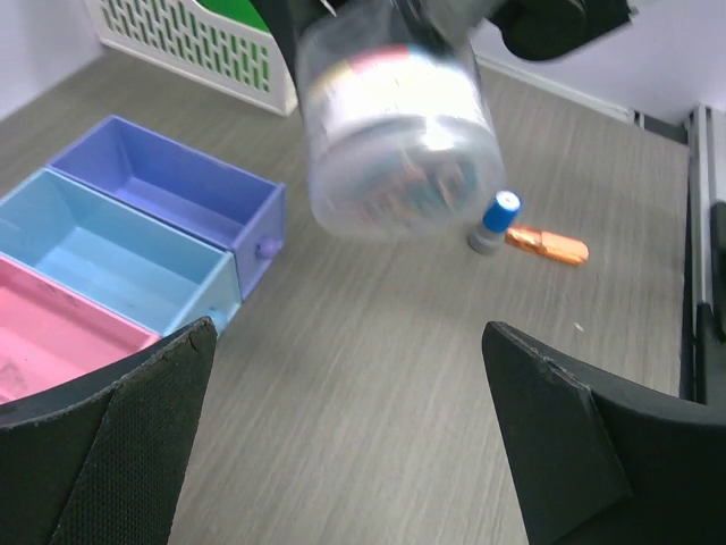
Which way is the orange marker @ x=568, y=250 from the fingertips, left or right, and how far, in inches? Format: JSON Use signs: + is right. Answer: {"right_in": 8.2}
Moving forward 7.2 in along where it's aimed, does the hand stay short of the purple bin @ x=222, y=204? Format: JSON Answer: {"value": true}
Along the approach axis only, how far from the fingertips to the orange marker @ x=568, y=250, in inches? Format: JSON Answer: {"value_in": 8.6}
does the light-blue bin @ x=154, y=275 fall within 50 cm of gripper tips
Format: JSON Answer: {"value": true}
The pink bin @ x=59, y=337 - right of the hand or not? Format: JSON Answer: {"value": false}
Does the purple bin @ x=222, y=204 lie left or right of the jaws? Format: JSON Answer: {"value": "left"}
